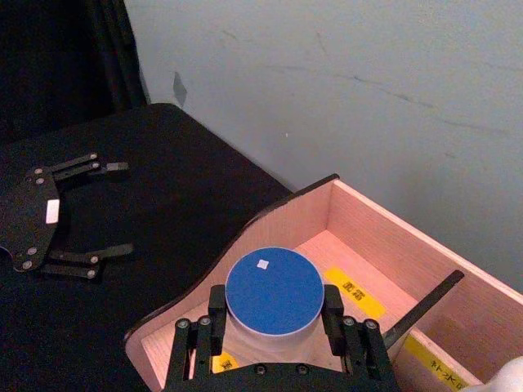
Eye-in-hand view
In the comparison between the blue lid and the box, the closer to the camera is the blue lid.
Side to side, the width of the blue lid is about 4.6 centimetres.
